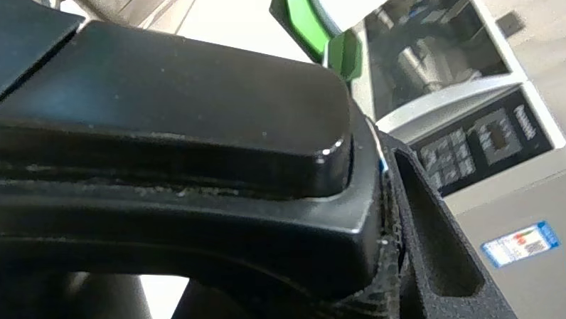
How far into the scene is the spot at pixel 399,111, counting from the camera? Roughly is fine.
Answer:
53 centimeters
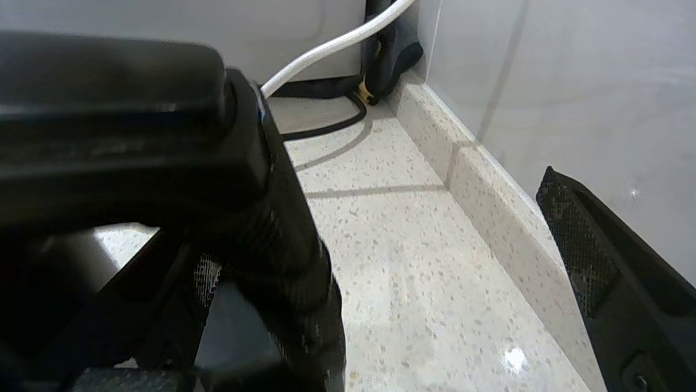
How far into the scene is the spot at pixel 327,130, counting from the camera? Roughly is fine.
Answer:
37 centimeters
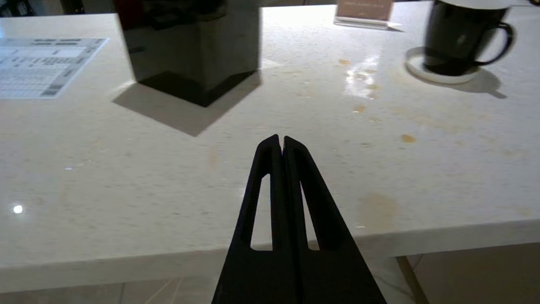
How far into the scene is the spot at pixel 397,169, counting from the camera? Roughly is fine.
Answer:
35 centimeters
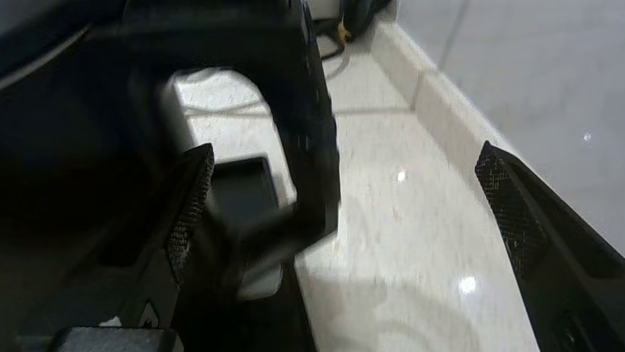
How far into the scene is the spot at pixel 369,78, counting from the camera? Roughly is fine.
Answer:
39 centimeters
